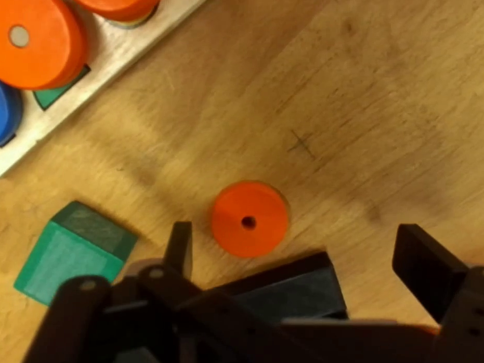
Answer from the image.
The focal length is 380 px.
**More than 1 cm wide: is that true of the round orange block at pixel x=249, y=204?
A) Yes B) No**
A

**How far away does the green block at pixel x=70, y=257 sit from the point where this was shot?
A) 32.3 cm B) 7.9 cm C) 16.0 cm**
C

